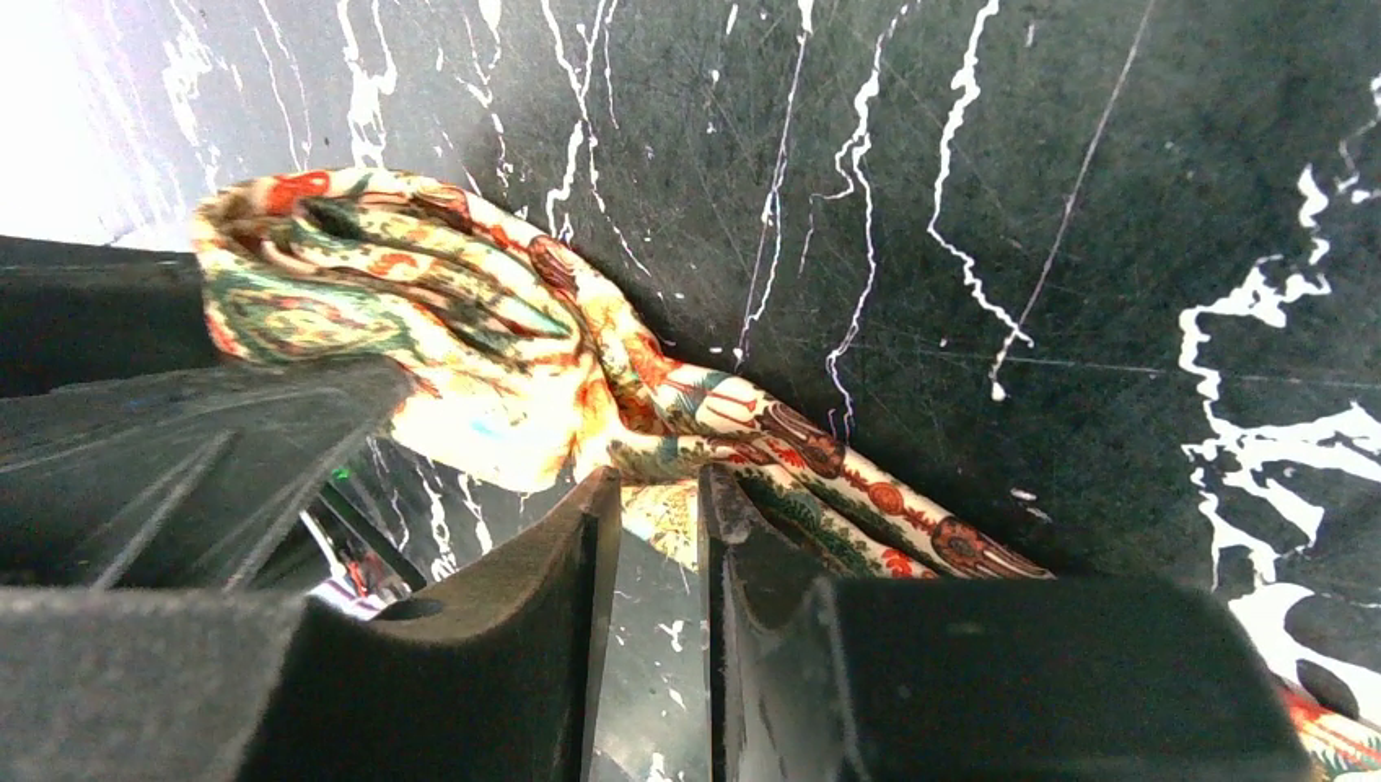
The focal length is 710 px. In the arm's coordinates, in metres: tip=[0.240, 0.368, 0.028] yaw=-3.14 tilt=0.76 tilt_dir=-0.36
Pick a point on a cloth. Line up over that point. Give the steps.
Cloth: at (362, 259)
Going straight down, the gripper lands at: (656, 480)
Offset right in the image ≈ -0.058 m
Offset up in the image ≈ 0.041 m
Image right, in the arm's axes = (cos(yaw), sin(yaw)) = (cos(-3.14), sin(-3.14)) = (-1.000, -0.002)
Image up, in the arm's axes = (-sin(yaw), cos(yaw)) = (0.002, -1.000)
Move = offset right * image right + offset up * image up = -0.058 * (-1.000, -0.002) + 0.041 * (0.002, -1.000) = (0.058, -0.041) m
New position = tip + move = (0.240, 0.368) + (0.058, -0.041) = (0.298, 0.327) m
Distance to move = sqrt(0.058^2 + (-0.041)^2) = 0.071 m
Lined up to begin with (within 0.02 m)? 0.071 >= 0.02, so no
